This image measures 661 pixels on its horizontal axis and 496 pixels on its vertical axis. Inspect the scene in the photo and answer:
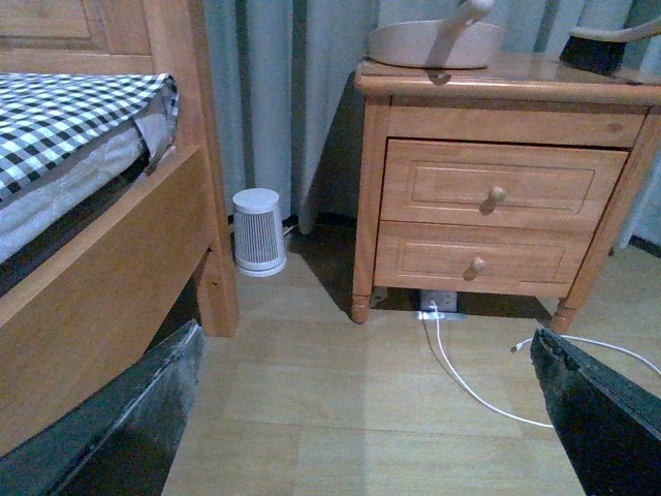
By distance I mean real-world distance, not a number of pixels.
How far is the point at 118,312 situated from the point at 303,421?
0.395 metres

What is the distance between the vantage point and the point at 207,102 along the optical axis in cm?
62.3

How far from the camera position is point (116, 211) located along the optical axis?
1.368 ft

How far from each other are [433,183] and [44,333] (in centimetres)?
58.2

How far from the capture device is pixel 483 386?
746 millimetres

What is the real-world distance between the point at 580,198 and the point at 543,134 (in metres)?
0.140

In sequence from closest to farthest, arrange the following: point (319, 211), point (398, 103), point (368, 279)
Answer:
point (398, 103) < point (368, 279) < point (319, 211)

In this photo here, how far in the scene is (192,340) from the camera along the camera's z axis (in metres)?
0.094

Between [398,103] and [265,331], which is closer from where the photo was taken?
[398,103]

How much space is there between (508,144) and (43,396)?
0.675m

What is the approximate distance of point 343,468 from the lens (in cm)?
61.9

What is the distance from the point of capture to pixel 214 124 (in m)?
0.672

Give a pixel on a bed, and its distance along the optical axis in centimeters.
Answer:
(72, 115), 38.8 centimeters

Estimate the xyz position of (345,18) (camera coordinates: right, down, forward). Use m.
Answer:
(0.034, -0.524, 0.910)

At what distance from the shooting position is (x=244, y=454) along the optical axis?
0.634 m

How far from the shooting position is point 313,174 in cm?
107.6

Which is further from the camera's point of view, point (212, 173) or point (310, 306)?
point (310, 306)

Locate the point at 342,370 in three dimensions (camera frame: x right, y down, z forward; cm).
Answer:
(2.3, 22.0, 77.9)
